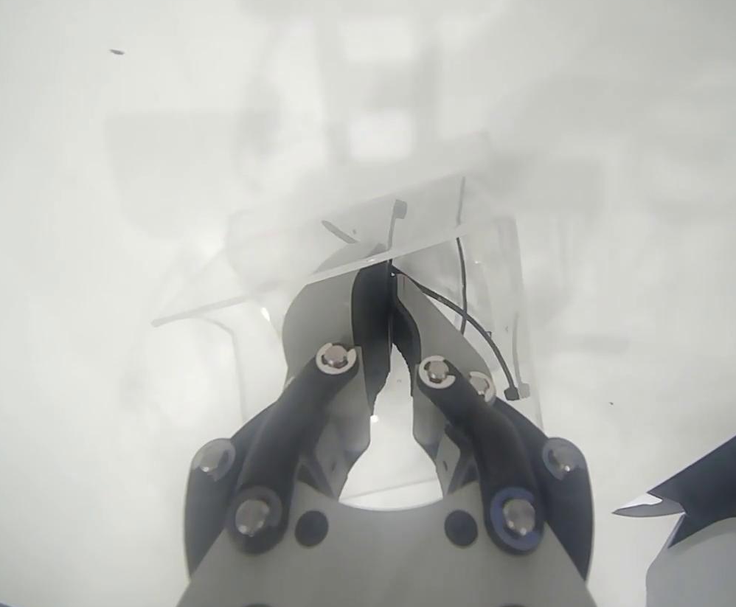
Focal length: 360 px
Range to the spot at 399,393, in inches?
6.5 in
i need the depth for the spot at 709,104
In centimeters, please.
9.2 cm
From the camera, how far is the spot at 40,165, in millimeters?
115 mm
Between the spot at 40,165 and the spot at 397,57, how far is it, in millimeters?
121 mm
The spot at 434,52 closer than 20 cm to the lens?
Yes
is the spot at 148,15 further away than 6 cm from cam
Yes
